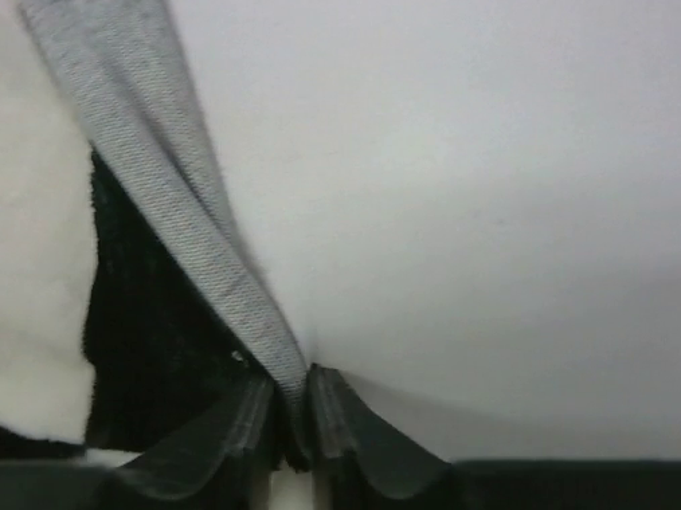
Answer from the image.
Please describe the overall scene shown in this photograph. A dark gripper at the bottom of the view is closed around a strip of grey, ribbed fabric that extends toward the upper left. Black and cream-coloured soft material lies on the left side. A plain, pale surface fills most of the right side.
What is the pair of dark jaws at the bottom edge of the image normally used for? Grasping and holding objects.
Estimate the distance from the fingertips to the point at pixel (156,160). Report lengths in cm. 6.7 centimeters.
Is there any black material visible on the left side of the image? Yes, there is.
